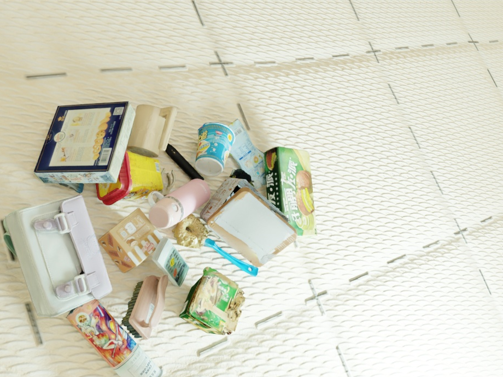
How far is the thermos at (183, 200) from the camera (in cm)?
113.6
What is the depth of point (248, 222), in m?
1.088
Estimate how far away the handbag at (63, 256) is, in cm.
92.3
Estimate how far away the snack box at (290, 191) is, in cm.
132.7
